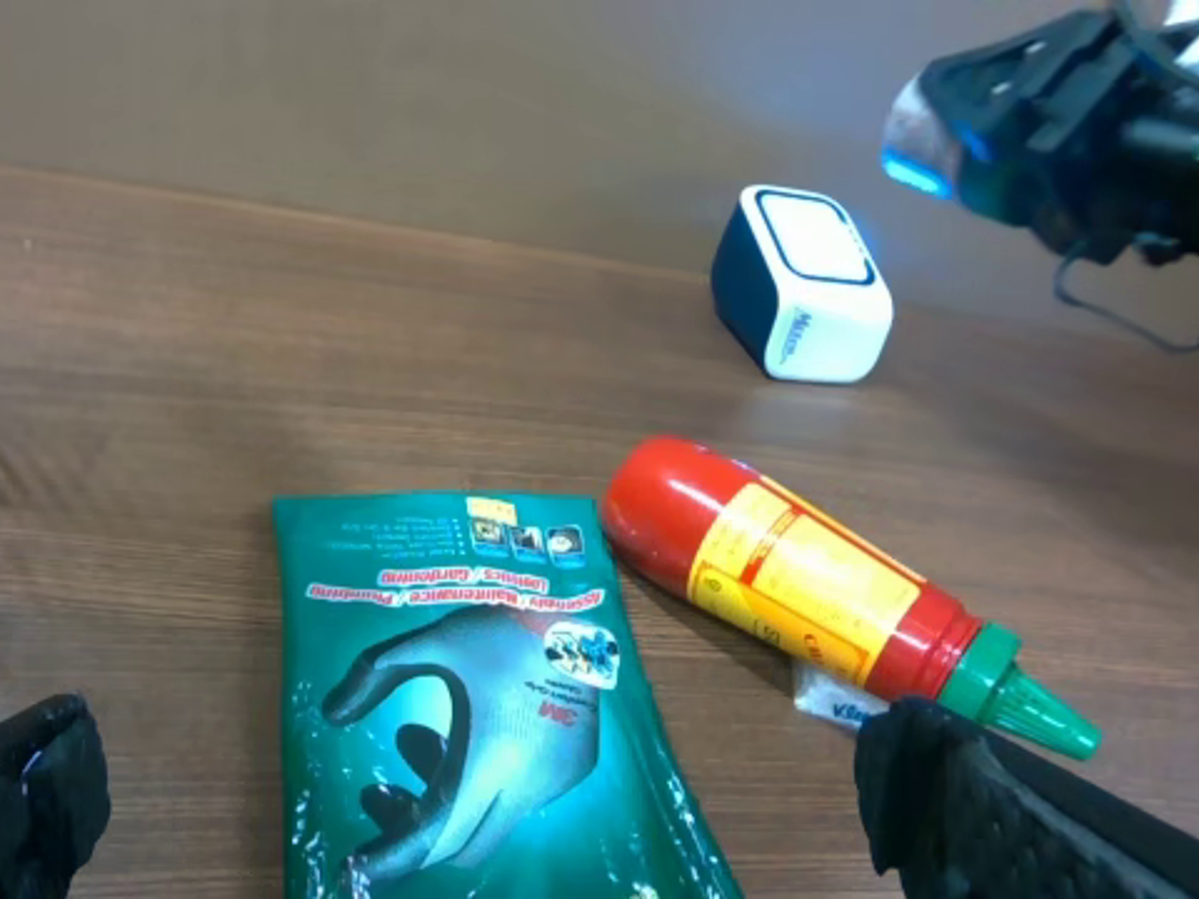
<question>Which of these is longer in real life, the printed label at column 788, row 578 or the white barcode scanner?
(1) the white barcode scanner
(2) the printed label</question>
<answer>1</answer>
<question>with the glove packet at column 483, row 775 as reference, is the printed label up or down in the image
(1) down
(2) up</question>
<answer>2</answer>
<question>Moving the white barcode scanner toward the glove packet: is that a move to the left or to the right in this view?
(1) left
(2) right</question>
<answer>1</answer>
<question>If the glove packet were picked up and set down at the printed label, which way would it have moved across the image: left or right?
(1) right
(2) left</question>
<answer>1</answer>
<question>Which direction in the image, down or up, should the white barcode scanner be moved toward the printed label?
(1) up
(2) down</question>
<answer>2</answer>
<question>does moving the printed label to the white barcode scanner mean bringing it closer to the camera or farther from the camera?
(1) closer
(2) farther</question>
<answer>2</answer>
